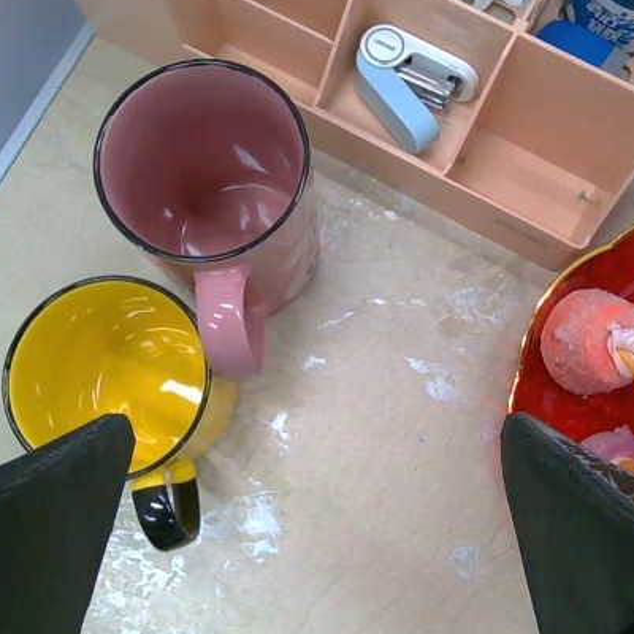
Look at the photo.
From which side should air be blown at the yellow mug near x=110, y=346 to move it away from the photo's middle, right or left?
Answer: right
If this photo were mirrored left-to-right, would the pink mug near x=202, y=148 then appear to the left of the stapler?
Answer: no
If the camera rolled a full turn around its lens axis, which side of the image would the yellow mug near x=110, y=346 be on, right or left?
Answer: left
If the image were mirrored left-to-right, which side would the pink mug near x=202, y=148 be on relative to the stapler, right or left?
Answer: right
